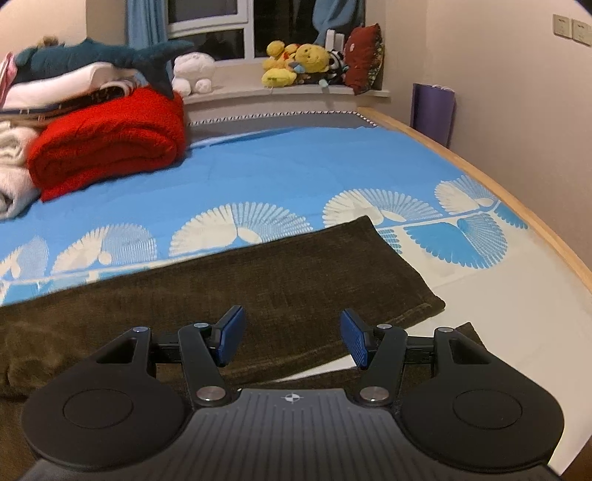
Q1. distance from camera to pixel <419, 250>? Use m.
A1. 0.466 m.

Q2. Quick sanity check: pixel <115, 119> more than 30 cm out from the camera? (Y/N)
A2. Y.

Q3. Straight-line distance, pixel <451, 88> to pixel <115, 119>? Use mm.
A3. 1380 mm.

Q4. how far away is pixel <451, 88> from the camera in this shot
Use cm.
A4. 100.5 cm.

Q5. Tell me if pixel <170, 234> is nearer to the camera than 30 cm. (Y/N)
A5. N.

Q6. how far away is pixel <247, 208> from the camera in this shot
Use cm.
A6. 57.8 cm.

